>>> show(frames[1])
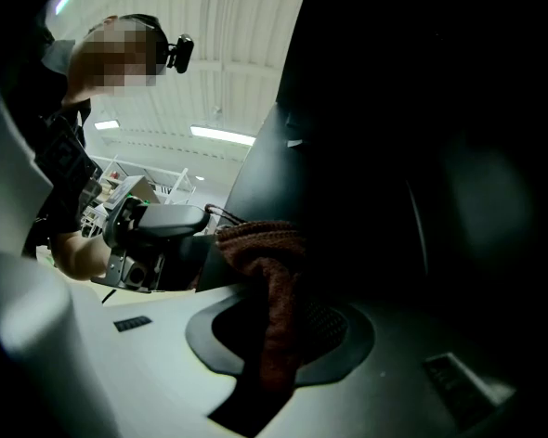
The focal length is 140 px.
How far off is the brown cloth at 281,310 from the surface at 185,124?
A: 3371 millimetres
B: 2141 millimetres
A
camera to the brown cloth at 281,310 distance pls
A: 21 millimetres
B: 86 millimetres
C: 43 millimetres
B
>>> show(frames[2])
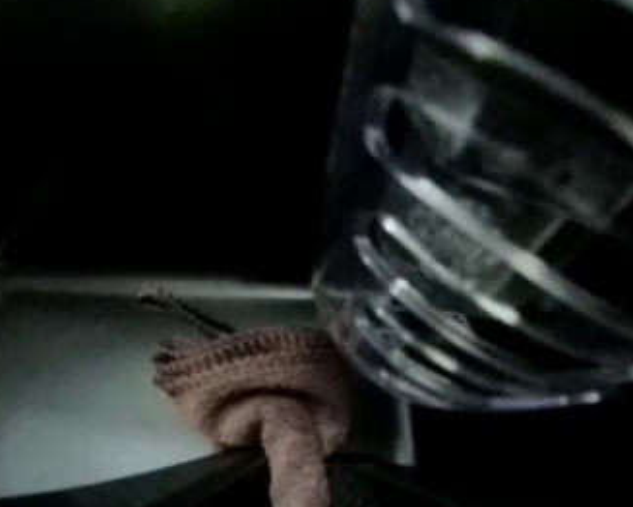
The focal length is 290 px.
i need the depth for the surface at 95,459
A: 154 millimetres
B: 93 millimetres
B
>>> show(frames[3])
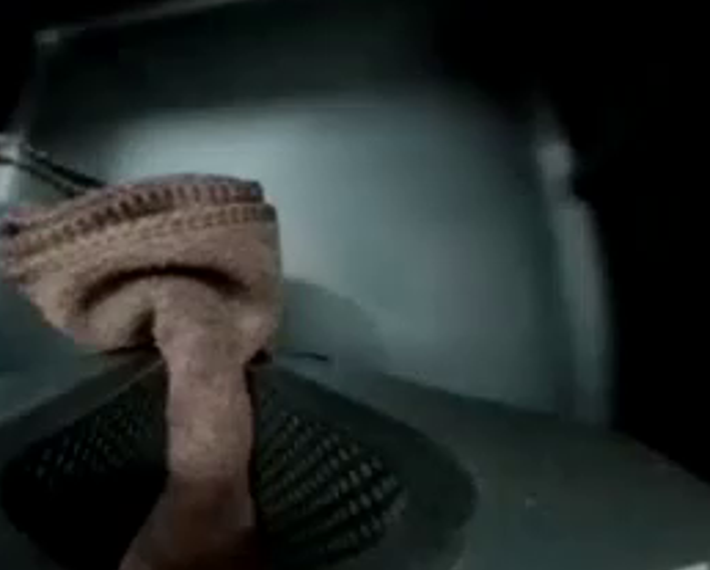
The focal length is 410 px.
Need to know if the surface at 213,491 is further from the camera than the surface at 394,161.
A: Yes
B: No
B
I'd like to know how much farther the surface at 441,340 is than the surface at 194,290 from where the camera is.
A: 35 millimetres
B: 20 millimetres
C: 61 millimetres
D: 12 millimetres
C
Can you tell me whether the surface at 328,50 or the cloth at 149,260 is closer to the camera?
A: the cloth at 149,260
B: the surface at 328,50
A
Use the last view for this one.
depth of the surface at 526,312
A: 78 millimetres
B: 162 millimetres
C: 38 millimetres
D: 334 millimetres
B
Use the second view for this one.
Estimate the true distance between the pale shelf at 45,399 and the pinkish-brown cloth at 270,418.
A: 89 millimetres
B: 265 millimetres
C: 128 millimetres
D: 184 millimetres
C
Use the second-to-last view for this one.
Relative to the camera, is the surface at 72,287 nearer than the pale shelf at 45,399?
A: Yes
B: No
B
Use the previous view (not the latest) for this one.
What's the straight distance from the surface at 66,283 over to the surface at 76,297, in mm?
13 millimetres
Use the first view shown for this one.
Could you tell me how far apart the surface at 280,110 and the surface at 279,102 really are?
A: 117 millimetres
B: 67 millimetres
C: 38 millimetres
C
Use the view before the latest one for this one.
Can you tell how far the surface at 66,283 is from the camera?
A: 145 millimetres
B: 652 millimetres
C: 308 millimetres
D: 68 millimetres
A
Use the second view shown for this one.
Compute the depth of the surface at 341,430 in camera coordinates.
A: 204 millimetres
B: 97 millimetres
B
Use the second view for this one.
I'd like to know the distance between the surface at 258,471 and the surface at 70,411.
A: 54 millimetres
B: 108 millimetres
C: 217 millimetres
B
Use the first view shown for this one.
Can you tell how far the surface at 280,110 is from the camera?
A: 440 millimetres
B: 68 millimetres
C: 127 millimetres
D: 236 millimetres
D
